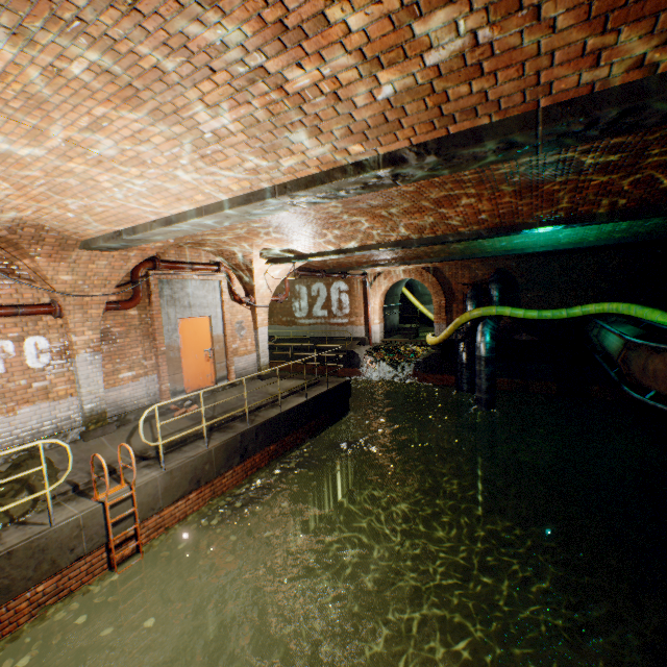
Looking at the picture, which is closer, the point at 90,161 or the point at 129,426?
the point at 90,161

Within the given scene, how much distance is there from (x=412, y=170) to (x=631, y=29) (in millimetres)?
1578

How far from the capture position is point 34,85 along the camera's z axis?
2389 millimetres

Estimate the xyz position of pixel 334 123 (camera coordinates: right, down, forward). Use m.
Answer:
(0.00, -1.71, 2.72)

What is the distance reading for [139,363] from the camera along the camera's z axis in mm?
8242

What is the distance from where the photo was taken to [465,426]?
566 inches

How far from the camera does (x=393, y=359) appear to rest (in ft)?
58.6

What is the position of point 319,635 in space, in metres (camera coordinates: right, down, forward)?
(-0.34, 7.36, 8.14)

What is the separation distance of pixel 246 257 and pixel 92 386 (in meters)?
5.05

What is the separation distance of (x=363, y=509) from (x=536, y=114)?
1284cm

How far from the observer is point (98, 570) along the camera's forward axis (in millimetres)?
5496

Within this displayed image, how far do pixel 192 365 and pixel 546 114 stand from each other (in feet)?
30.5

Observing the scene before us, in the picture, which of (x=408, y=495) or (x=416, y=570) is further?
(x=408, y=495)

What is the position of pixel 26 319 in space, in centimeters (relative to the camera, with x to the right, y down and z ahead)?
(-591, -27, 642)

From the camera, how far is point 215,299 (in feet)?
33.0

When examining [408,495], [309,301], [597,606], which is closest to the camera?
[597,606]

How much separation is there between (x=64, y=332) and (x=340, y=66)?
24.9 feet

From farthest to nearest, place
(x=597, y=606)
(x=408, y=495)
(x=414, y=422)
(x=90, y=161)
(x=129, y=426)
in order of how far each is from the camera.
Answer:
(x=414, y=422)
(x=408, y=495)
(x=597, y=606)
(x=129, y=426)
(x=90, y=161)

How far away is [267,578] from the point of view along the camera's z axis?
895 centimetres

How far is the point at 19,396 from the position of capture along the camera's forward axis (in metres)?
6.34

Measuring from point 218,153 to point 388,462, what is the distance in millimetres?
15685

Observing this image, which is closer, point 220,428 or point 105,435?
point 105,435

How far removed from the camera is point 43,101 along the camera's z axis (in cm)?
256
